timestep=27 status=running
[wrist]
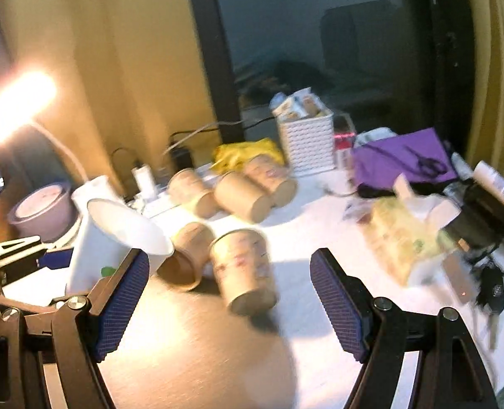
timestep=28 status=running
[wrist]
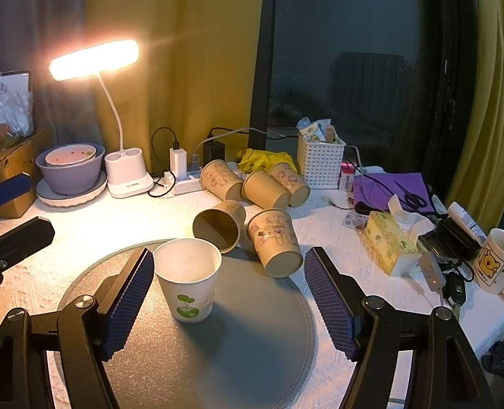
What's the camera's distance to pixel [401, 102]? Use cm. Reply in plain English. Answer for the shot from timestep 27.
Estimated at 80.5 centimetres.
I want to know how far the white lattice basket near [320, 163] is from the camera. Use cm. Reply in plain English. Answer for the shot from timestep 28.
About 58.0 centimetres from the camera.
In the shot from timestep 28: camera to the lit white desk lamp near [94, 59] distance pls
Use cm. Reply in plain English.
30.3 centimetres, roughly.
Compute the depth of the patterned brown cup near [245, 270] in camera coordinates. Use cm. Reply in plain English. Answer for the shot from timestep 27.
It's about 25.8 centimetres away.
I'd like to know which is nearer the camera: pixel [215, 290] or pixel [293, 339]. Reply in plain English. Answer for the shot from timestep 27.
It looks like pixel [293, 339] is nearer.
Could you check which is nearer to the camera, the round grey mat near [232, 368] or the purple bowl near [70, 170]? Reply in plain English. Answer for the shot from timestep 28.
The nearer one is the round grey mat.
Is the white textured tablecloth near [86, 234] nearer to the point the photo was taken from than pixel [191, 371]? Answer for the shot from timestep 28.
No
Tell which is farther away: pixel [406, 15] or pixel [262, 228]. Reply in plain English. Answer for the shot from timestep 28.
Pixel [406, 15] is the more distant one.
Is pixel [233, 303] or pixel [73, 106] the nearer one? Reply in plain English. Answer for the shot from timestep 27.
Should be pixel [233, 303].
